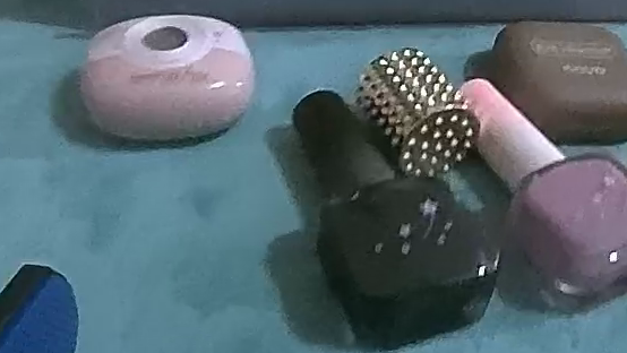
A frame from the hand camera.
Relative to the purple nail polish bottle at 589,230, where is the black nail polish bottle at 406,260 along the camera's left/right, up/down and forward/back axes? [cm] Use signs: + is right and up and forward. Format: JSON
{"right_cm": -4.4, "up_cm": -0.3, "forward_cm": -1.2}
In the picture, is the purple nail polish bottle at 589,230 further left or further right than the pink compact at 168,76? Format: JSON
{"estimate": "right"}
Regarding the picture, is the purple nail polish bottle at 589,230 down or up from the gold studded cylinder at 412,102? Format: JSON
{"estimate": "down"}
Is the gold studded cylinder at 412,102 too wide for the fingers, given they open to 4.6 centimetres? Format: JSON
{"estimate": false}
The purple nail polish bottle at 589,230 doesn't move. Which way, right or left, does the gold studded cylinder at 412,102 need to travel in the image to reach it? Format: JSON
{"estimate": "right"}
